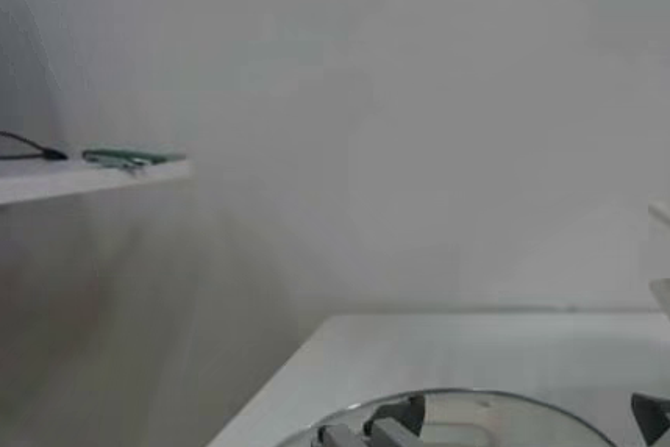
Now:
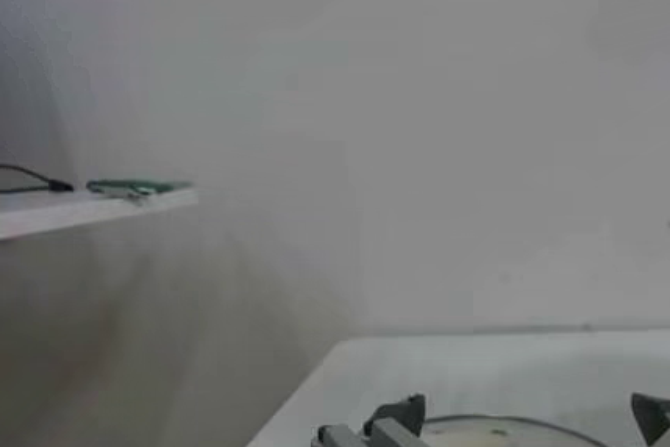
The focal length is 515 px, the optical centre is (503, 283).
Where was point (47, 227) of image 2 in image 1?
[43, 194]
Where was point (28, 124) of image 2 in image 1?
[19, 90]
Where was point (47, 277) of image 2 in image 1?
[38, 245]
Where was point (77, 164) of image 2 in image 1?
[70, 134]
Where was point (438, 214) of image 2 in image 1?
[429, 195]
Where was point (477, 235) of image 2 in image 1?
[467, 216]
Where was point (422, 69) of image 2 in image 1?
[417, 50]
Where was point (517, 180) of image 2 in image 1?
[509, 163]
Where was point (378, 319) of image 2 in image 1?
[368, 296]
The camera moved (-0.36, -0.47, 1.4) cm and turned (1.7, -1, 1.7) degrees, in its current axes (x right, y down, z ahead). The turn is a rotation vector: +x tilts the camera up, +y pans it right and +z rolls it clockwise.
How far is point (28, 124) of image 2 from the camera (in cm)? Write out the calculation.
Same point in image 1: (19, 90)
Lens distortion: small
Corrected for the turn = (19, 90) rotated by (-1.7, 1, -1.7) degrees = (35, 124)
Disparity in x = 35 - 28 = 7 px, too small to triangulate
Depth ≈ 63.4 cm
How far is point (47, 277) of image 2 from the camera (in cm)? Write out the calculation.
Same point in image 1: (38, 245)
Lens distortion: small
Corrected for the turn = (38, 245) rotated by (-1.7, 1, -1.7) degrees = (54, 274)
Disparity in x = 54 - 47 = 7 px, too small to triangulate
Depth ≈ 69.1 cm
